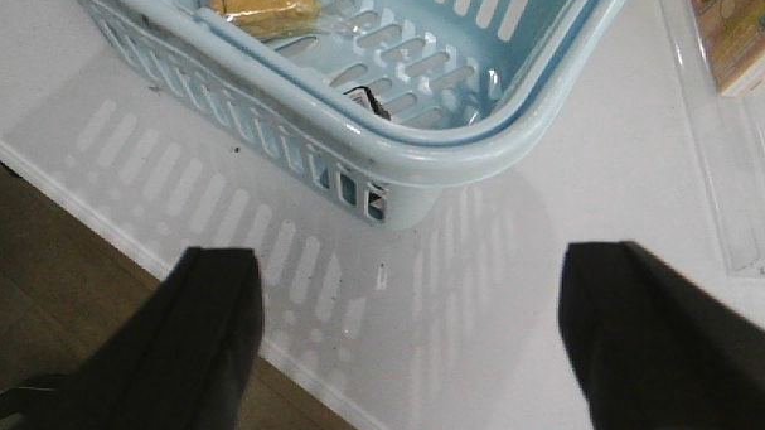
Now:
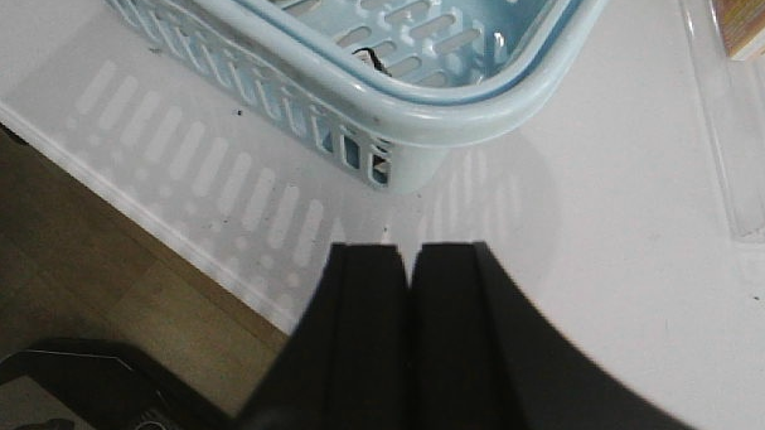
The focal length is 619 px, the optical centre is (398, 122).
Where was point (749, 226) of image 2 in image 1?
[743, 261]
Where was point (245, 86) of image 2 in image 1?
[243, 124]
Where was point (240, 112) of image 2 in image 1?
[237, 149]
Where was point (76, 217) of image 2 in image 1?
[71, 252]
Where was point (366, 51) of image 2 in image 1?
[362, 89]
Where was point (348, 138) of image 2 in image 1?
[344, 175]
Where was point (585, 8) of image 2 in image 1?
[574, 51]
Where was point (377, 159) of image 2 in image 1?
[373, 196]
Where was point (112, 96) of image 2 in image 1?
[112, 134]
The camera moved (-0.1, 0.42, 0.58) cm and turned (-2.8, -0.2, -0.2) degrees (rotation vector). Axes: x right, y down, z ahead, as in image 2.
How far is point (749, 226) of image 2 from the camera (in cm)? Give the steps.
Same point in image 1: (743, 261)
Lens distortion: small
Without the rotation = (743, 261) rotated by (2.8, 0.2, 0.2) degrees = (742, 231)
Parallax in x = 742 − 749 = -7 px, too small to triangulate
Depth by eye ≈ 42.2 cm
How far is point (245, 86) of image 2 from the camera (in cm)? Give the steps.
Same point in image 1: (243, 124)
Lens distortion: small
Without the rotation = (243, 124) rotated by (2.8, 0.2, 0.2) degrees = (245, 93)
Parallax in y = 93 − 86 = 7 px, too small to triangulate
Depth by eye ≈ 38.1 cm
